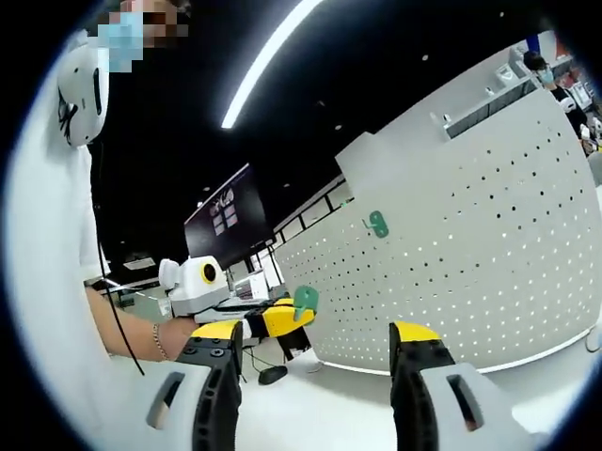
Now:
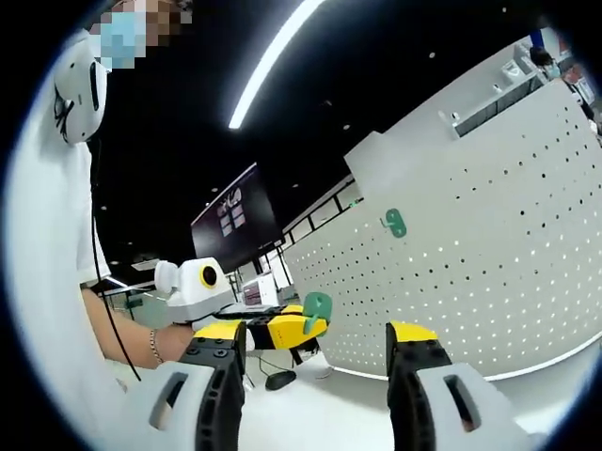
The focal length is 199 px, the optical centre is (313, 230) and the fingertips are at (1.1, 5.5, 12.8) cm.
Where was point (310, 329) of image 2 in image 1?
[299, 318]
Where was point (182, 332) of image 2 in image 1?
[184, 324]
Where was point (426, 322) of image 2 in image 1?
[408, 317]
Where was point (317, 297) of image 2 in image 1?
[306, 291]
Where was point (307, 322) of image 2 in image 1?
[296, 312]
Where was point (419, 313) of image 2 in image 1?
[401, 308]
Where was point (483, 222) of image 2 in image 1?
[461, 223]
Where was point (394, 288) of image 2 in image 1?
[378, 285]
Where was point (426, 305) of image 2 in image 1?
[408, 301]
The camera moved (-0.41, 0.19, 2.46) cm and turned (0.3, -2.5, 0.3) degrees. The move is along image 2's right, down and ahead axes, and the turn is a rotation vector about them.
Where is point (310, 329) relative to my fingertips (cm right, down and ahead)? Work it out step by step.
Same point in image 1: (299, 318)
Lens distortion: too large to triangulate
Estimated depth: about 16.3 cm
Right of the camera: about -0.2 cm
Down from the camera: about 8.9 cm
From the fingertips = (right, down, depth) - fingertips = (-0.2, 8.9, 16.3) - (1.1, 5.5, 12.8) = (-1.3, 3.4, 3.5) cm
Between the fingers? no
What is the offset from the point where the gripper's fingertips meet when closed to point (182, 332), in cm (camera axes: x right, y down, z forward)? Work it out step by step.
Same point in image 1: (184, 324)
Lens distortion: too large to triangulate
Estimated depth: about 14.8 cm
Right of the camera: about -13.1 cm
Down from the camera: about 10.2 cm
From the fingertips = (right, down, depth) - fingertips = (-13.1, 10.2, 14.8) - (1.1, 5.5, 12.8) = (-14.2, 4.7, 2.0) cm
Between the fingers? no
